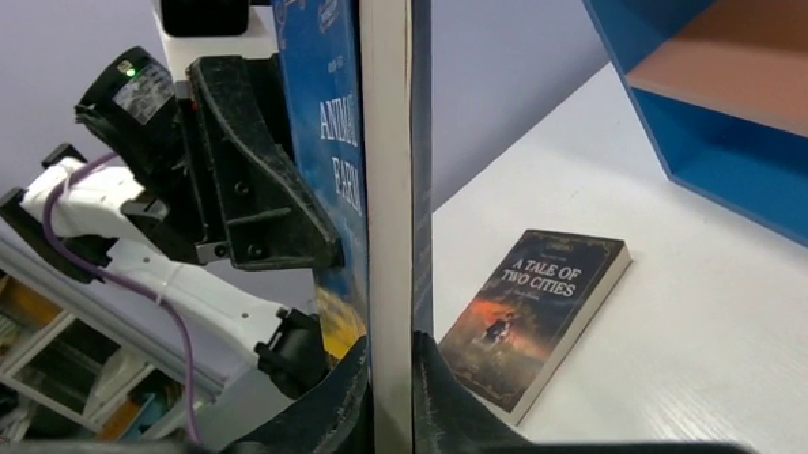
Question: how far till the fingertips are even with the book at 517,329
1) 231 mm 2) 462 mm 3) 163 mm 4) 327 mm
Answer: 1

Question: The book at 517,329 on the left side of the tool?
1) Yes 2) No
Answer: 2

